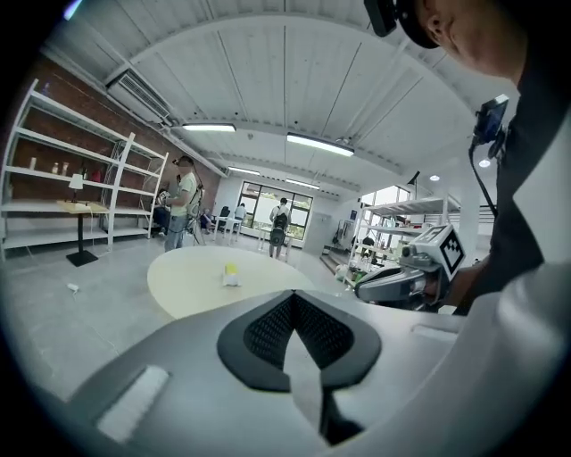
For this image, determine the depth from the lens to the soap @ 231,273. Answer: 0.65 m
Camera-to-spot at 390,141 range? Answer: 1.82 m
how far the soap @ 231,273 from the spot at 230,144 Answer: 3.98 m
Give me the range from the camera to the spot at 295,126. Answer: 2.23 m
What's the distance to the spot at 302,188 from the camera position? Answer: 5.29 m
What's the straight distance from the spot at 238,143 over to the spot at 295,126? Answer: 1.86 m
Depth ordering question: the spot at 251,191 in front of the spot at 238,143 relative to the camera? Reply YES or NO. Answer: NO
